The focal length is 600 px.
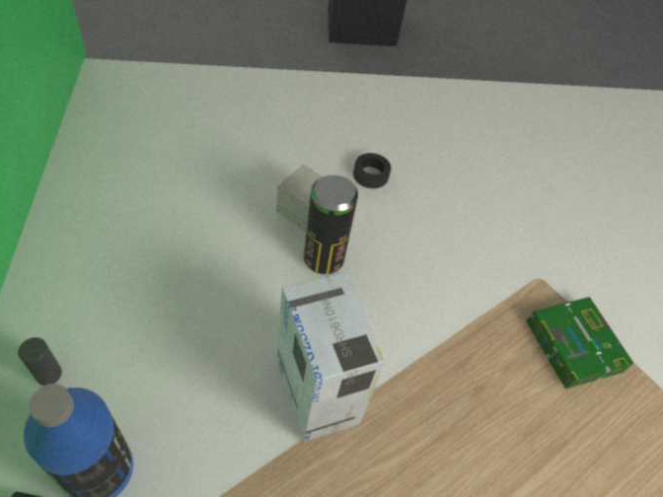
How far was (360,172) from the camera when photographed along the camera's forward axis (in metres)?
0.840

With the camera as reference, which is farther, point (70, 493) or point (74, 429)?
point (70, 493)

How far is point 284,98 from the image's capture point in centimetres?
94.6

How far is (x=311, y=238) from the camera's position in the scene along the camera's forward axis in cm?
70.5

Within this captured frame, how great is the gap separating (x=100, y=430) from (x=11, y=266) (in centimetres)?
33.2

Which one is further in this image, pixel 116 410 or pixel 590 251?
pixel 590 251

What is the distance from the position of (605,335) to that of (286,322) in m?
0.389

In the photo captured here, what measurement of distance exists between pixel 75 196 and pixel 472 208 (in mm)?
546

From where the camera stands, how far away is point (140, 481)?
0.584m

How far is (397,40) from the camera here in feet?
7.506

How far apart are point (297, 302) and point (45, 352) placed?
0.269 m

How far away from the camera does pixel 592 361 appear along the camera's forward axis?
69.0 cm

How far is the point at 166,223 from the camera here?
0.776m

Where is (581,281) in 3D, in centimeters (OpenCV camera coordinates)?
(32.2, 4.3, 79.1)

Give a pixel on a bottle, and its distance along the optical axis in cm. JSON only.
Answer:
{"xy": [77, 442], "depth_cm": 46.6}

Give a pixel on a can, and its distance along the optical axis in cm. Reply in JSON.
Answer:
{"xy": [330, 223], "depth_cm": 66.6}

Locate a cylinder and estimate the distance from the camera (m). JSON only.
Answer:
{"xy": [39, 361], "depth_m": 0.587}

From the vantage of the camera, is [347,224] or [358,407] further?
[347,224]

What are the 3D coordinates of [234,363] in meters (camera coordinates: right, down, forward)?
(-0.110, 0.130, 0.670)

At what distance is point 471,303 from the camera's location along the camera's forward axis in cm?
75.3

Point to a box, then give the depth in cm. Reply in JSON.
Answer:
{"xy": [327, 355], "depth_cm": 51.5}
